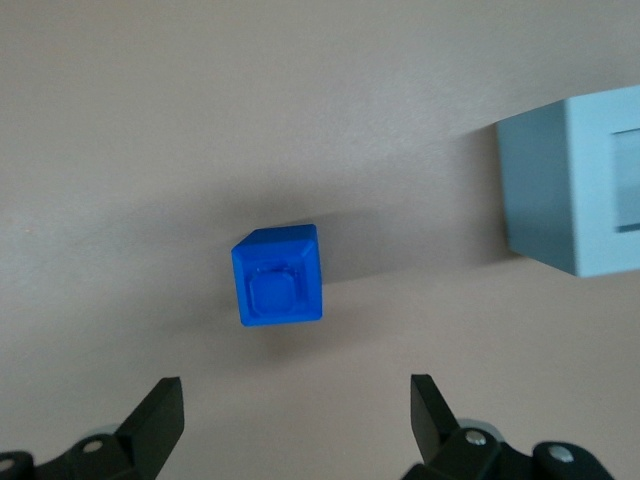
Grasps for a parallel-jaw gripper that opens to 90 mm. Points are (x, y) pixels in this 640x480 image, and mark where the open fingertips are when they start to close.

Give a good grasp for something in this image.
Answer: [[226, 281], [338, 267]]

